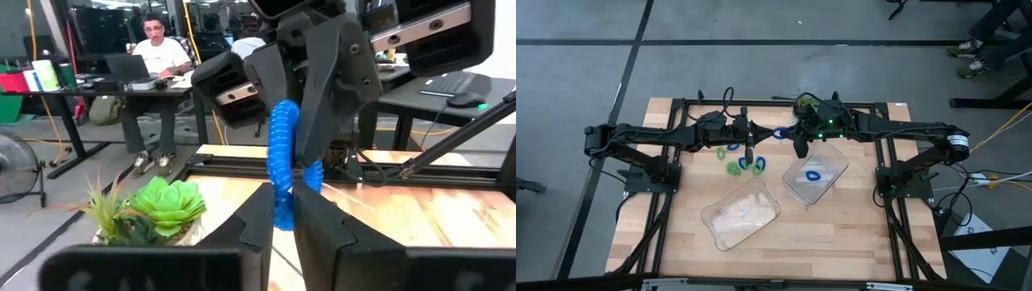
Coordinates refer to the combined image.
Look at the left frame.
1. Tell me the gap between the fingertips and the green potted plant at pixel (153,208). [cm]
Around 24.2cm to the green potted plant at pixel (153,208).
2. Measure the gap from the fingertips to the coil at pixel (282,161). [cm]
It's 1.4cm.
